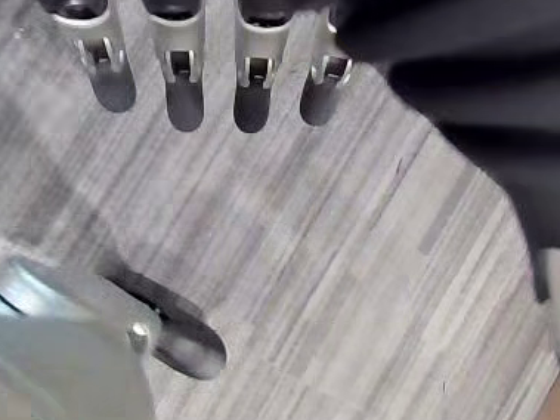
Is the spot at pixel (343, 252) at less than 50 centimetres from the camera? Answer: no
